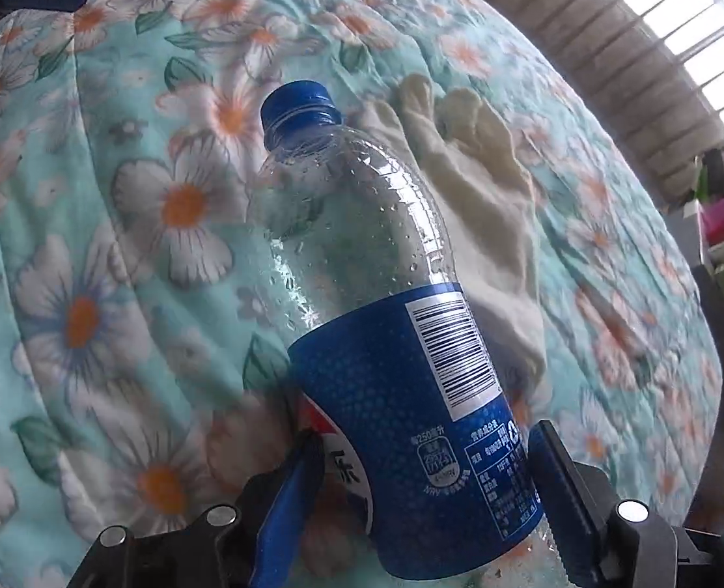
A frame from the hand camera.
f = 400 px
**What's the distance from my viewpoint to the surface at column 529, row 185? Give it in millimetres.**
240 millimetres

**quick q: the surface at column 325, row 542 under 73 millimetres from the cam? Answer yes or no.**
No

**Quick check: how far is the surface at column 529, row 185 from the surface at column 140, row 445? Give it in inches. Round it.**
10 inches

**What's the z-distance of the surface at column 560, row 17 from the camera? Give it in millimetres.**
1555 millimetres

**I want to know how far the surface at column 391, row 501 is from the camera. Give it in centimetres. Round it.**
9 centimetres

